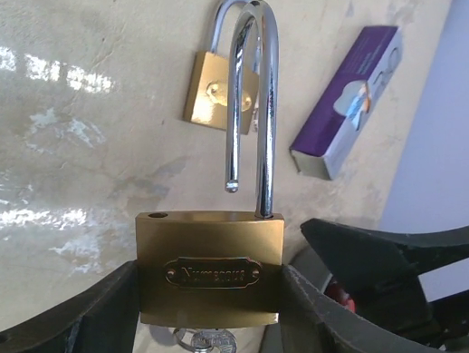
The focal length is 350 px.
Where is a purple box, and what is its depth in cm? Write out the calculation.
Pixel: (326, 139)
Edge pixels: (305, 174), (390, 26)
Apparent size = sqrt((390 - 305)^2 + (174 - 26)^2) = 171 px
Real size: about 19.4 cm
Depth = focal length * real size / apparent size = 350 * 19.4 / 171 = 39.7 cm
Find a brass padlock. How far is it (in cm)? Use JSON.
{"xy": [205, 108], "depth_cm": 26.0}
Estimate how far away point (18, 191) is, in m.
0.20
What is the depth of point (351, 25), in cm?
39.6
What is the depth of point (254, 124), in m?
0.32
